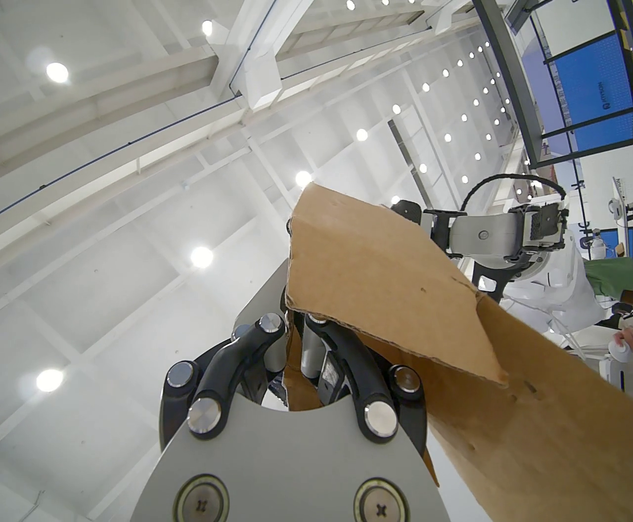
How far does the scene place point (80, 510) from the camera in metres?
3.563

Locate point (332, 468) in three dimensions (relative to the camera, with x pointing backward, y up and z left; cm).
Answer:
(-6.6, -6.0, -1.2)

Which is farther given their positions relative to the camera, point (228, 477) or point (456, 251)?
point (456, 251)

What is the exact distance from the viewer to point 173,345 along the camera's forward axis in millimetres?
4001

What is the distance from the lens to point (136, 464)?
3.830 metres

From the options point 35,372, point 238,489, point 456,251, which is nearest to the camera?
point 238,489

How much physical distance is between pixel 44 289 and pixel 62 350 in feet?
3.041

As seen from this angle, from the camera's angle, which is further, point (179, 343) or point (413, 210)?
point (179, 343)

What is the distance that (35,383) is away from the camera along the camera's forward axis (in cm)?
332.0

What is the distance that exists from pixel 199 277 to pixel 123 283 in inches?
42.58

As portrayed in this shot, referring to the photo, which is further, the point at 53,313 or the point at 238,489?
the point at 53,313

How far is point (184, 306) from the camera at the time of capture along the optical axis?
4.051 metres

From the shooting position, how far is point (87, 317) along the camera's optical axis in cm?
358.1

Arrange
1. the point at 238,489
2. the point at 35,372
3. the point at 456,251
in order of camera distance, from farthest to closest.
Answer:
the point at 35,372 → the point at 456,251 → the point at 238,489

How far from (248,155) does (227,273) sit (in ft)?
7.402

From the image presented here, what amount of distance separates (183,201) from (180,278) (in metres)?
1.305

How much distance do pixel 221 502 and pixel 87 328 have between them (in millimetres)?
4770

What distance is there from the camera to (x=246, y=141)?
14.580 feet

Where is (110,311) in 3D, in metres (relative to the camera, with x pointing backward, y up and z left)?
(-3.685, -0.782, 2.825)

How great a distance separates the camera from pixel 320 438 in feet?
0.232

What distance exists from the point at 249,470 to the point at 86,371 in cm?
496.2

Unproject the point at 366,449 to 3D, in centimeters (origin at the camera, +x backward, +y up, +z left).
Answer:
(-6.9, -5.7, -2.2)

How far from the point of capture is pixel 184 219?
4.075 metres
